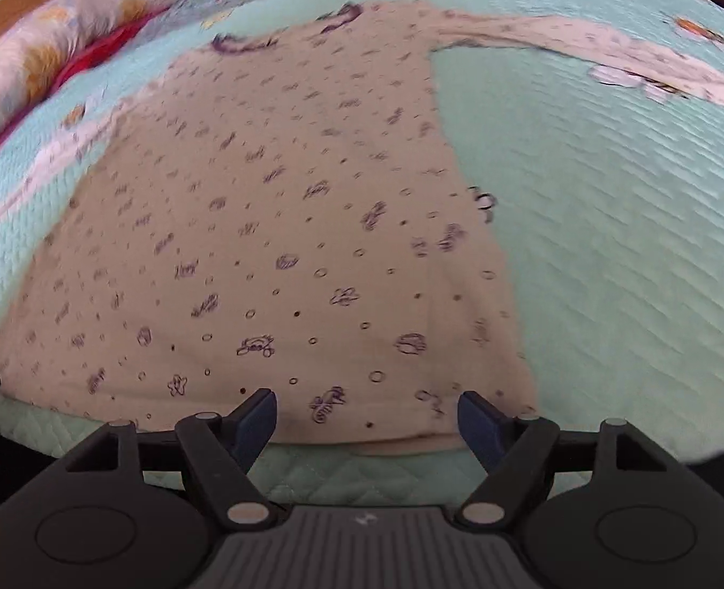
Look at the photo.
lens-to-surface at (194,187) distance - 11.3 in
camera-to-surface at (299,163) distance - 10.4 in
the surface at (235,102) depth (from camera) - 14.1 in
